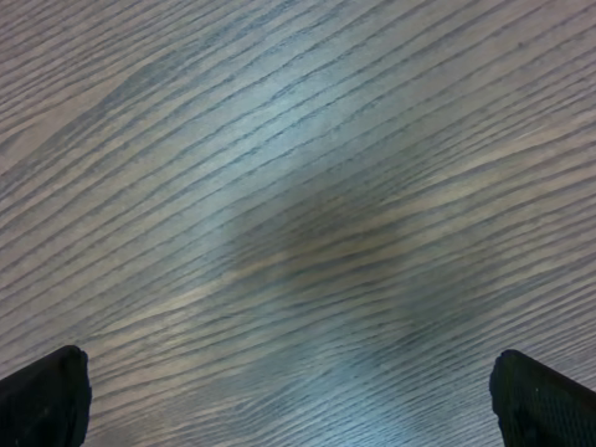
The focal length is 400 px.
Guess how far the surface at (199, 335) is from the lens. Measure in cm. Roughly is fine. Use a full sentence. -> The surface at (199, 335) appears at a camera distance of 23 cm.
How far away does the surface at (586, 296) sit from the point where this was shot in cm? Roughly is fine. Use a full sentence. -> Along the camera's viewing axis, the surface at (586, 296) is 22 cm out.
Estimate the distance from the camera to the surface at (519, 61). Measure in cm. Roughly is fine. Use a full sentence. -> As far as I can tell, the surface at (519, 61) is 20 cm from the camera.
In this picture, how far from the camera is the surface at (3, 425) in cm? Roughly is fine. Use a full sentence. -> The surface at (3, 425) appears at a camera distance of 7 cm.
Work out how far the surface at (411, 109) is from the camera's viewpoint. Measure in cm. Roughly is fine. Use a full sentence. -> From the viewpoint of this photo, the surface at (411, 109) is 21 cm away.
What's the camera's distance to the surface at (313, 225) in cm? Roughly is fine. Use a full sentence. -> In this image, the depth of the surface at (313, 225) is roughly 22 cm.
